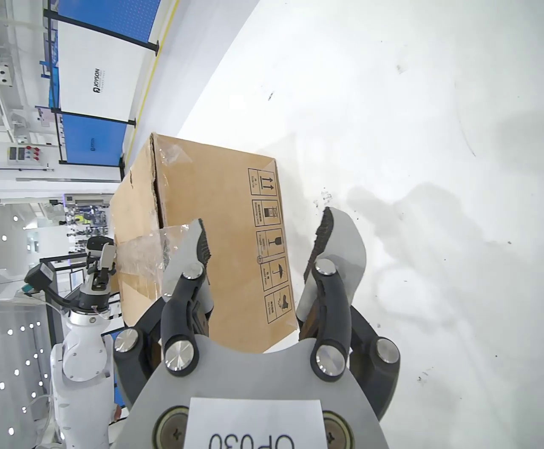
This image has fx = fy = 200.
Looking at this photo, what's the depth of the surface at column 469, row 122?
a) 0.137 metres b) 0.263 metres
a
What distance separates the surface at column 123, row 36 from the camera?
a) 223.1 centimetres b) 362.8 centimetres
a
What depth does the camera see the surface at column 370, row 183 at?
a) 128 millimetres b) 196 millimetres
b
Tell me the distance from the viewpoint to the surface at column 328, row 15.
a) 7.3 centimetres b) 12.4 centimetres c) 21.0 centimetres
c
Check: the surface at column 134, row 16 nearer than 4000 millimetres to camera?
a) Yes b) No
a
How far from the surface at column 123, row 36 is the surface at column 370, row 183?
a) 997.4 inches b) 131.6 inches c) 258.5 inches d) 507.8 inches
b
